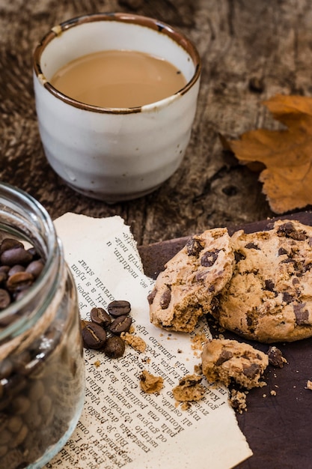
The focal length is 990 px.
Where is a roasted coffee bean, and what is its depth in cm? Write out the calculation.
Location: (19, 281)
Edges: (7, 286), (33, 276)
Apparent size = √((33 - 7)² + (286 - 276)²) = 28 px
Actual size ≈ 1.0 cm
Distance from the camera = focal length × actual size / apparent size = 990 × 1.0 / 28 = 35.4 cm
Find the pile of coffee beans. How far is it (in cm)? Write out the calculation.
Location: (108, 328)
Edges: (96, 349), (123, 300)
Apparent size = √((123 - 96)² + (349 - 300)²) = 56 px
Actual size ≈ 2.5 cm
Distance from the camera = focal length × actual size / apparent size = 990 × 2.5 / 56 = 44.2 cm
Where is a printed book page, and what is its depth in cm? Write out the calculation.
Location: (117, 380)
Edges: (83, 216), (173, 467)
Apparent size = √((173 - 83)² + (467 - 216)²) = 267 px
Actual size ≈ 11.4 cm
Distance from the camera = focal length × actual size / apparent size = 990 × 11.4 / 267 = 42.3 cm
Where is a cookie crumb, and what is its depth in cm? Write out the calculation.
Location: (233, 363)
Edges: (202, 355), (263, 371)
Apparent size = √((263 - 202)² + (371 - 355)²) = 63 px
Actual size ≈ 2.7 cm
Distance from the camera = focal length × actual size / apparent size = 990 × 2.7 / 63 = 42.4 cm
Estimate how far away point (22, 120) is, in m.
0.590
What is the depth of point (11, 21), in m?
0.667
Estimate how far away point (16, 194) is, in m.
0.384
